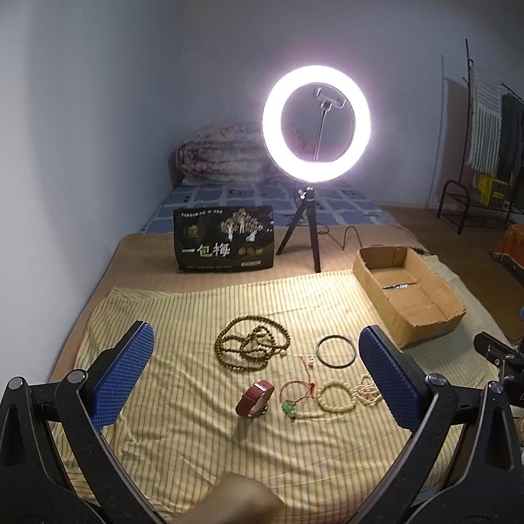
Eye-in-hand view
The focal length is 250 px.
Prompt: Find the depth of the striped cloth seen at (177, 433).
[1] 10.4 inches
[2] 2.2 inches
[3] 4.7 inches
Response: 1

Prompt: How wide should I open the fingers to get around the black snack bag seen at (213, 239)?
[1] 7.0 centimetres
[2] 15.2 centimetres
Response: 2

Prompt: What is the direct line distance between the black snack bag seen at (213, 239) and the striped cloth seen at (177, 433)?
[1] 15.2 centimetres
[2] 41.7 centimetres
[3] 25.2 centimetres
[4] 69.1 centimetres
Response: 2

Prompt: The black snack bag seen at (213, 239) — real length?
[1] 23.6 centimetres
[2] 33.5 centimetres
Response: 1

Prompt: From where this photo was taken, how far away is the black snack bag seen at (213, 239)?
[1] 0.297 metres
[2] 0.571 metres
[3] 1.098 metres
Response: 2

